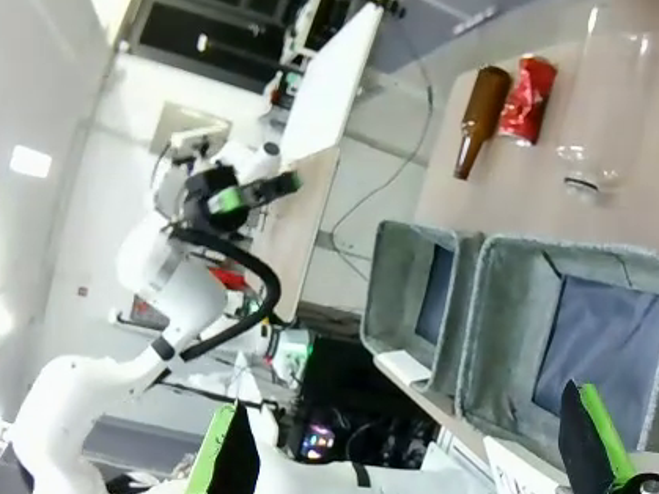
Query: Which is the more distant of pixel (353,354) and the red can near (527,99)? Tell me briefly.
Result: The farther one is pixel (353,354).
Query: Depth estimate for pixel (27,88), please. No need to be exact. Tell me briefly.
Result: That's 348 centimetres.
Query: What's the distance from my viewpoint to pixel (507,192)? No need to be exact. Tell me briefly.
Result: 82 centimetres, roughly.
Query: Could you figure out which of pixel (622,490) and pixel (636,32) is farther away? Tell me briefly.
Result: Pixel (636,32) is deeper.
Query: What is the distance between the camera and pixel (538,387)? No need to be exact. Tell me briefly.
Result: The depth is 62 centimetres.
